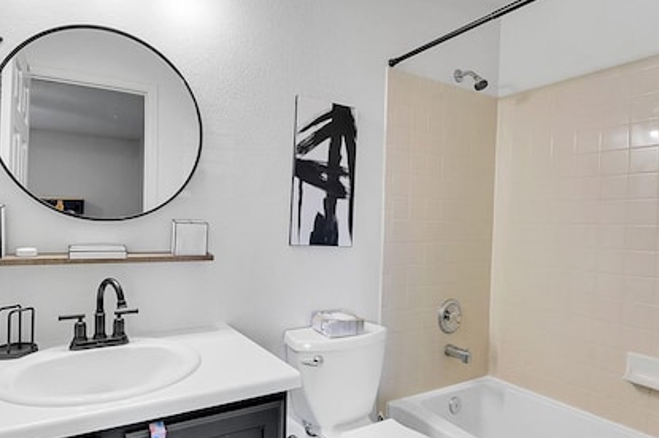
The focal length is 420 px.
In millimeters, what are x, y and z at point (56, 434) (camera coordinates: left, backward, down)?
(582, -854, 457)

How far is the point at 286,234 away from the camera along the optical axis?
182 cm

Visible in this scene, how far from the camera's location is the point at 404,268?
7.10 ft

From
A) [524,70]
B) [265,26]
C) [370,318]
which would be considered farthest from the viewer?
[524,70]

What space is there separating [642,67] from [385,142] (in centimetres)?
117

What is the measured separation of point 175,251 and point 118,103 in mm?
562

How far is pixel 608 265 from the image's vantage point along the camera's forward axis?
2060 mm

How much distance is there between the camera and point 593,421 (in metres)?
2.05

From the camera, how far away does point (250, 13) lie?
1713mm

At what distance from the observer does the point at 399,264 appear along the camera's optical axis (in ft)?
7.04

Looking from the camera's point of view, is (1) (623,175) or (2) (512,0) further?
(2) (512,0)

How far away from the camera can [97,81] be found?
56.3 inches

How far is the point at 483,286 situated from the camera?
8.23 ft

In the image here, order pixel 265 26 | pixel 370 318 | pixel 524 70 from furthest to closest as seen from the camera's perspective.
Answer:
pixel 524 70
pixel 370 318
pixel 265 26

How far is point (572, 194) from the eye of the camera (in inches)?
86.9

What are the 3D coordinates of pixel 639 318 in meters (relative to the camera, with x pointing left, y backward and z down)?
(-1.36, -1.95, 0.44)

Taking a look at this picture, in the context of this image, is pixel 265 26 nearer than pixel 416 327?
Yes

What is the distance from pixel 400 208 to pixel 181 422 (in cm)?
145

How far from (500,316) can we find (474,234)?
0.51m

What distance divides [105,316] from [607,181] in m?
2.24

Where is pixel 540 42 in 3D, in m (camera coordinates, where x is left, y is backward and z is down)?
(-1.14, -2.39, -0.96)

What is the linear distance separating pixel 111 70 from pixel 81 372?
1.01 metres
